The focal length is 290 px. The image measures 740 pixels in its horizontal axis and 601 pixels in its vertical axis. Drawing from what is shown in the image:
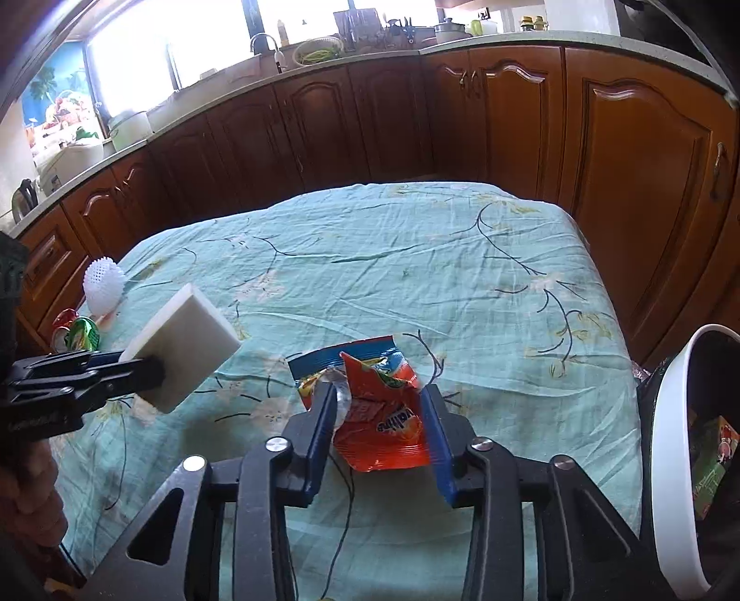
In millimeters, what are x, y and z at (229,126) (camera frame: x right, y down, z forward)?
(-705, -919, 1007)

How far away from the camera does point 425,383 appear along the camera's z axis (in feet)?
0.513

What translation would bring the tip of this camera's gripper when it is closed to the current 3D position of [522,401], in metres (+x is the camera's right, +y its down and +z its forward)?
(0.079, 0.010, 0.007)

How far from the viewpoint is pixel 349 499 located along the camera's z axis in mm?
120

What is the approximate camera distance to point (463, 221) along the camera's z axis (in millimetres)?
266

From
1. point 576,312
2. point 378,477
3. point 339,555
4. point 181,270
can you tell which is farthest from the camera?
point 181,270

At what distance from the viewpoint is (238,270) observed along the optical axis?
0.277m

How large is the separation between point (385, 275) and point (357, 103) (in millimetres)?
1323

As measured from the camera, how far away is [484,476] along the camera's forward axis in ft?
0.212

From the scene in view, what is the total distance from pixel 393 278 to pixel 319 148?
4.327 ft

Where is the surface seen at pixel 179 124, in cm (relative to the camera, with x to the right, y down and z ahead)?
(-96.4, -94.8, 89.2)

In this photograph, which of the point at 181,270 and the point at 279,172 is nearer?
the point at 181,270

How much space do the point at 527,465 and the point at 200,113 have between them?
5.211 ft

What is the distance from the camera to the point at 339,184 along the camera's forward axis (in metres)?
1.384

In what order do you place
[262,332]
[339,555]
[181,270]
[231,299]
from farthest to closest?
[181,270]
[231,299]
[262,332]
[339,555]

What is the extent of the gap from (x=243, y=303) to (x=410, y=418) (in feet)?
0.622

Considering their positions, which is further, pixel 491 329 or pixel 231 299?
pixel 231 299

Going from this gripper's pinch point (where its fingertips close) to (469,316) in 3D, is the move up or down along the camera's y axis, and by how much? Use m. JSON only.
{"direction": "up", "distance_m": 0.037}

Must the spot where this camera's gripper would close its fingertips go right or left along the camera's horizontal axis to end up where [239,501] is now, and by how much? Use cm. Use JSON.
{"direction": "left", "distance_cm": 3.4}

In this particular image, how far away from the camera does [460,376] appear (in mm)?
156

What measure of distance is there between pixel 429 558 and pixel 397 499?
3.5cm

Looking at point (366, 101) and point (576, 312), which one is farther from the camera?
point (366, 101)

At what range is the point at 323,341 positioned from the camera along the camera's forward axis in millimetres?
192

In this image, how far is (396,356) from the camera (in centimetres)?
14.1

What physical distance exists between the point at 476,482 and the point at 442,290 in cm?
15.7

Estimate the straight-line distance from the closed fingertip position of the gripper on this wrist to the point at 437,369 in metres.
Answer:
0.048

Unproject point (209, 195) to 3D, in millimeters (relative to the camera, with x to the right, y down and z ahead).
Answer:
(-874, -641, 1205)
